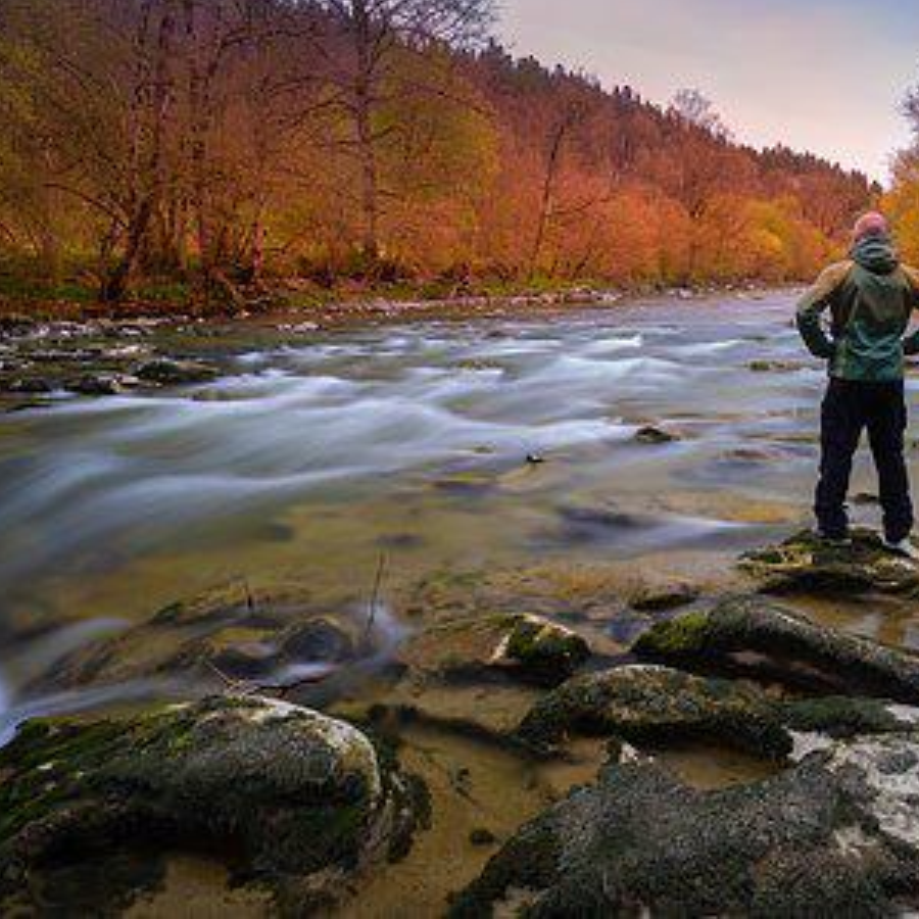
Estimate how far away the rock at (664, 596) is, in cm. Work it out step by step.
Opposite edges: (628, 603), (700, 589)
True span ≈ 36.0 cm
Span in the image = √((700 − 628)² + (603 − 589)²) = 73 px
Focal length ≈ 870 px
Distance = focal length × true span / span in the image = 870 × 36.0 / 73 = 429.0 cm
